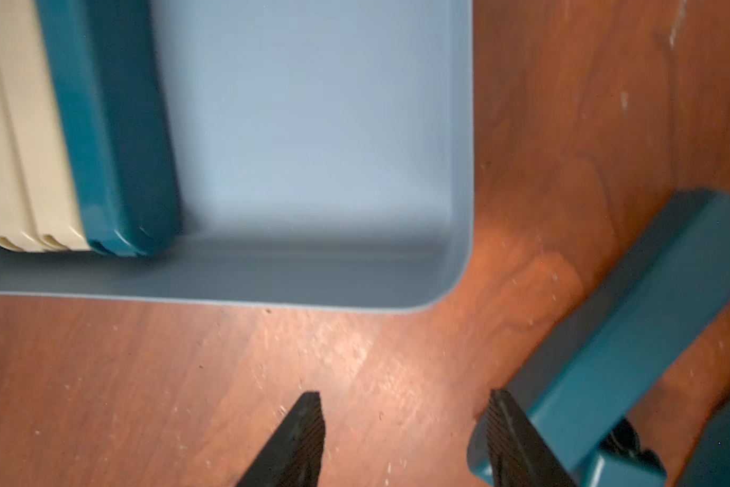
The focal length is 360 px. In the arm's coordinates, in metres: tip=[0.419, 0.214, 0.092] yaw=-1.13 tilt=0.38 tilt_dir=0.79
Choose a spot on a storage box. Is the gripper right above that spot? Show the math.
Storage box: pixel (313, 80)
Where the gripper would land: (437, 306)
Error right in the picture: about -0.061 m
Error up in the picture: about 0.101 m
Picture right, in the arm's axes = (cos(yaw), sin(yaw)) = (cos(-1.13), sin(-1.13)) = (0.427, -0.904)
Picture up, in the arm's axes = (-sin(yaw), cos(yaw)) = (0.904, 0.427)
Move = error right * picture right + error up * picture up = -0.061 * (0.427, -0.904) + 0.101 * (0.904, 0.427) = (0.065, 0.098) m
Target = tip + move = (0.419, 0.214) + (0.065, 0.098) = (0.484, 0.312) m
Length of the move = sqrt(0.065^2 + 0.098^2) = 0.118 m
Lined up (within 0.02 m)? 0.118 >= 0.02, so no
